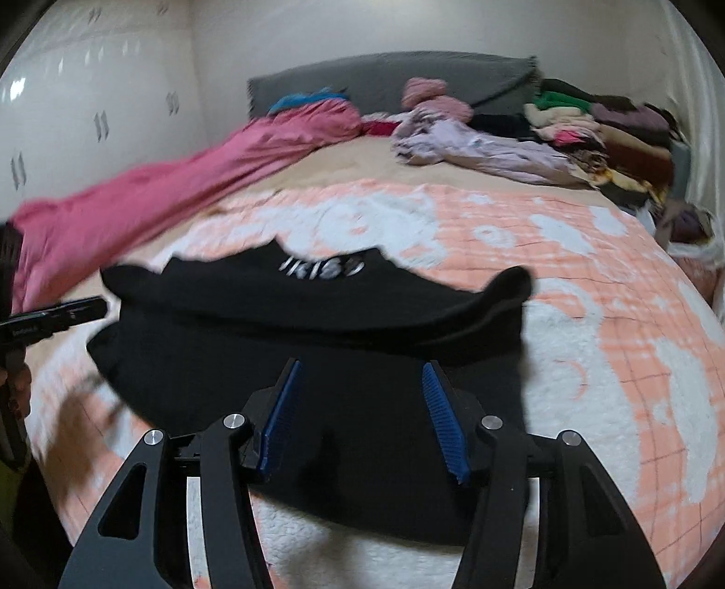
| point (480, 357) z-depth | 17.3 cm |
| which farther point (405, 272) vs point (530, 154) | Point (530, 154) |
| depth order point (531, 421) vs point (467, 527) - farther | Point (531, 421) |
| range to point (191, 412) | 16.7 cm |
